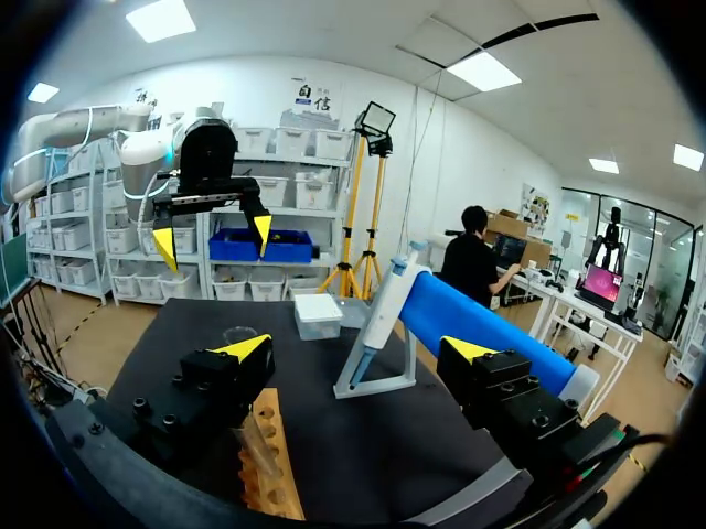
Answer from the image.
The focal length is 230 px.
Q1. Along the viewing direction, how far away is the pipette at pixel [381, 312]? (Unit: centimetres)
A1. 27.6 cm

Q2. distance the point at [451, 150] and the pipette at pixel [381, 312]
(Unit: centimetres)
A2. 298.3 cm

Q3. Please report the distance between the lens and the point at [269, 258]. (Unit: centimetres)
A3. 173.2 cm

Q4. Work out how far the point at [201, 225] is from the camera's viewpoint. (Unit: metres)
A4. 1.527 m

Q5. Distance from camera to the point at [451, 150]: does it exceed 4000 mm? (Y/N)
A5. N

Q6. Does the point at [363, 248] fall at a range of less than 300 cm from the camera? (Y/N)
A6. Y

